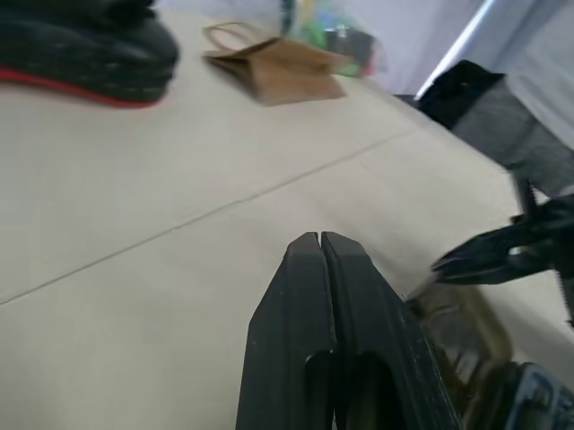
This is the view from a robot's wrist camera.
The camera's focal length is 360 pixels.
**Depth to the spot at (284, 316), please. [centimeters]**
Close to 6.3 cm.

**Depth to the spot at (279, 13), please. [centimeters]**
Close to 55.2 cm.

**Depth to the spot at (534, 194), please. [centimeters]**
Close to 24.4 cm.

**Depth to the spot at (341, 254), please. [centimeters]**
Close to 7.8 cm.

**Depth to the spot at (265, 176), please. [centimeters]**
Close to 32.5 cm.

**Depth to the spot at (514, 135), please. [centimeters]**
Close to 86.8 cm.

